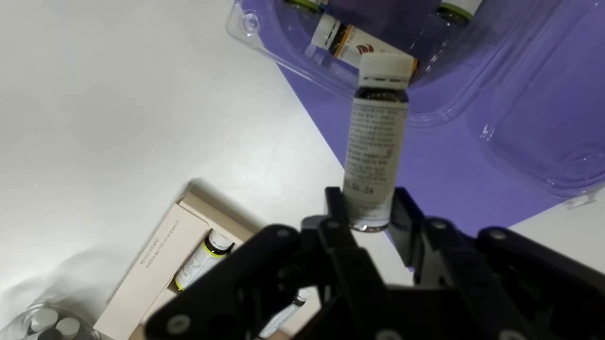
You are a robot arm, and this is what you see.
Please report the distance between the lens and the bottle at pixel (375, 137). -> 14.7cm.
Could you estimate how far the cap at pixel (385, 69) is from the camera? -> 14.3cm.
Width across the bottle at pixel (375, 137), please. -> 2.3cm.
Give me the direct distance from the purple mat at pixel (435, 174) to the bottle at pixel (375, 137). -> 17.6cm.
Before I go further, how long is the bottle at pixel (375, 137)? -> 7.8cm.
